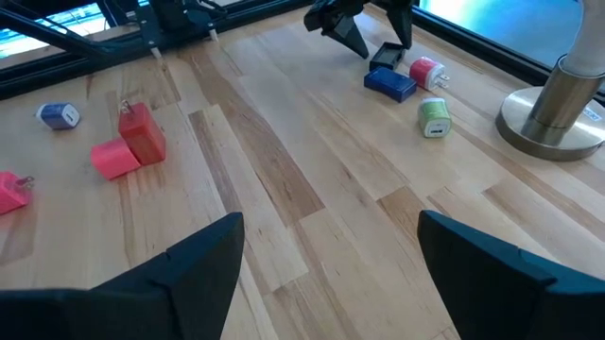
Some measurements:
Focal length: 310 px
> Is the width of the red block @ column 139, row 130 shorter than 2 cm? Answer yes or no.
no
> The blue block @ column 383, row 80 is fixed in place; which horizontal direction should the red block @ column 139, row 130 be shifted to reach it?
right
